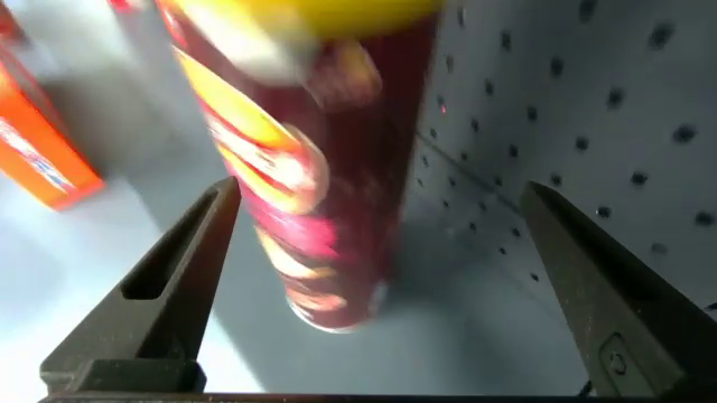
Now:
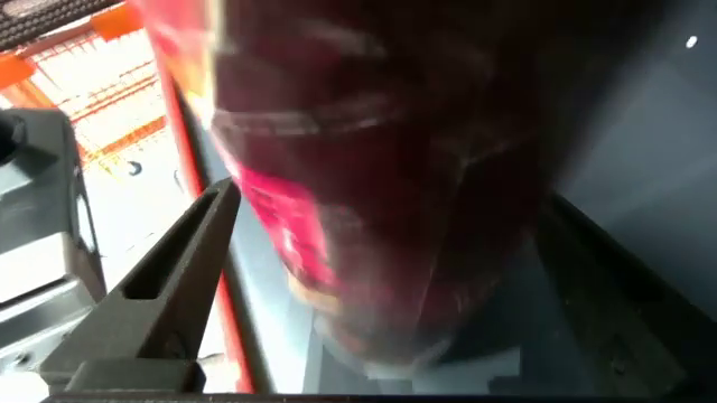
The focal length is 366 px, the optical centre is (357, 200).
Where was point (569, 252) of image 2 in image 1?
on the gripper
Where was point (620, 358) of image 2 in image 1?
on the gripper
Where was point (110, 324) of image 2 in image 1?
on the gripper
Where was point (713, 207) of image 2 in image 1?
[427, 298]
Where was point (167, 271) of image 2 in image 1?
on the gripper
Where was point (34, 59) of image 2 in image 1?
out of view
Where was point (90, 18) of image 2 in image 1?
out of view
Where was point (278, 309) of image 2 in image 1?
out of view
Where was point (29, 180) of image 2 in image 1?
out of view
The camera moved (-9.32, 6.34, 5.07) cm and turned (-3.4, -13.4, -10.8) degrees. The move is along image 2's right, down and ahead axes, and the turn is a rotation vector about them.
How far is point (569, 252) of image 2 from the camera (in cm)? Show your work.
Same point in image 1: it moves with the camera, so can't triangulate
Depth ≈ 9.3 cm
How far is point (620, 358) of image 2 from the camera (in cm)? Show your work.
Same point in image 1: it moves with the camera, so can't triangulate
Depth ≈ 7.5 cm
